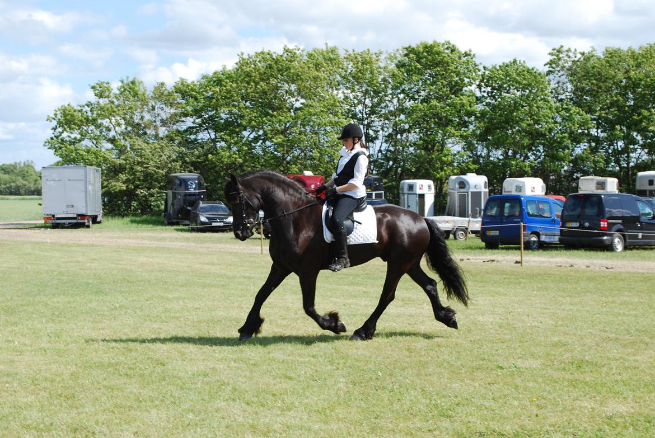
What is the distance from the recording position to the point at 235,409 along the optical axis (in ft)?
19.2

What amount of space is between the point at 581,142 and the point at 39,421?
154 feet

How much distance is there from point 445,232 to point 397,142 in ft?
71.3

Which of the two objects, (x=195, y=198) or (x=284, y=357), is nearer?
(x=284, y=357)

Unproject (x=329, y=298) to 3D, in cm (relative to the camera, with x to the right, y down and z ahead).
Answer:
(3, 139, 1301)

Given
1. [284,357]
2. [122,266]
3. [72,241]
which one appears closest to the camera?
[284,357]

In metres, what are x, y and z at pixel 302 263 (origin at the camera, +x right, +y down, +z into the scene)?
(-0.30, 0.53, 8.89)

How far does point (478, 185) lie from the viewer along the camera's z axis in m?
37.6

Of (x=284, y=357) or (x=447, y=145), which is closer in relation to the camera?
(x=284, y=357)

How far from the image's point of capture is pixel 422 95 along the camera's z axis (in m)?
50.6

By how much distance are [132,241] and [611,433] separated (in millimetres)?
28711

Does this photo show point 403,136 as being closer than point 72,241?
No

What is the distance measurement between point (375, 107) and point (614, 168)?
16.7 metres

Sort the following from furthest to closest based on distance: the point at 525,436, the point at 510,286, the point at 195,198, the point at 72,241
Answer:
the point at 195,198, the point at 72,241, the point at 510,286, the point at 525,436

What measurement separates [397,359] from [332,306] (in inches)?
170

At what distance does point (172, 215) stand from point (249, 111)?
29.3 ft

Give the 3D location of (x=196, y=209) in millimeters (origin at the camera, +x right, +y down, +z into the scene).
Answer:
(-7008, -510, 40062)

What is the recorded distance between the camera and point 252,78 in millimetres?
49125

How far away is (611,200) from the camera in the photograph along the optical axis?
24.9 metres

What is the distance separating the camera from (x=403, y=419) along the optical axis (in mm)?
5574

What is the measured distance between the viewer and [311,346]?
27.9 ft

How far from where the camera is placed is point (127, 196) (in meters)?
53.2

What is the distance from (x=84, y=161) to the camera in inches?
2112
